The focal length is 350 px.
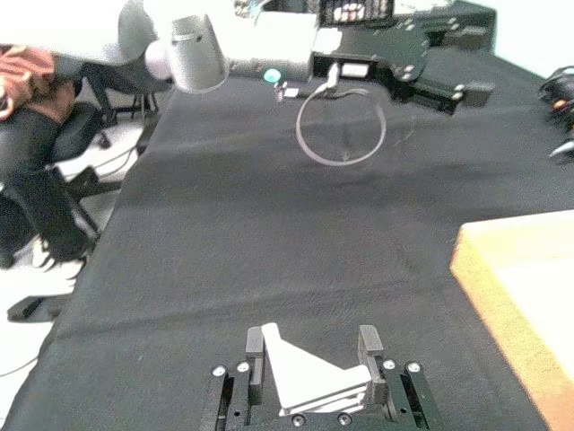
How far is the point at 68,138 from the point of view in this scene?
3.823ft

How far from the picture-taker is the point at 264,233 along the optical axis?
0.999ft

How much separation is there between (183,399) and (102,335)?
7.8 centimetres

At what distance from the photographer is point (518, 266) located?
0.828 ft

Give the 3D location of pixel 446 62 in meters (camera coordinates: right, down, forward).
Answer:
(0.292, -0.281, 0.639)

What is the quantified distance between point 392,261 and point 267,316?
10.3cm

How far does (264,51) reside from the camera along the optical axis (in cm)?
30.4

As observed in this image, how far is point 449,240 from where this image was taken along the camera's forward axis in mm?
281

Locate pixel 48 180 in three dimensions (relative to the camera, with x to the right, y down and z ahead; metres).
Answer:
(-0.759, -0.116, 1.121)

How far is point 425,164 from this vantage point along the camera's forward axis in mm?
371

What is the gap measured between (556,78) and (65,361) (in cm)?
55.8

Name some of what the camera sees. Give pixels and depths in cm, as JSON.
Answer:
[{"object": "angle iron", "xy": [309, 375], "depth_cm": 14.0}]

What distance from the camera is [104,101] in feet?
4.471

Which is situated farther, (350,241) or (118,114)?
(118,114)

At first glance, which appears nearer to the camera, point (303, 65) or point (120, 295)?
point (120, 295)

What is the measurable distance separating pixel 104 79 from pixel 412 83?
185.4 centimetres

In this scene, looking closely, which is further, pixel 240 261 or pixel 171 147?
pixel 171 147

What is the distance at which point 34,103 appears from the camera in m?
1.092
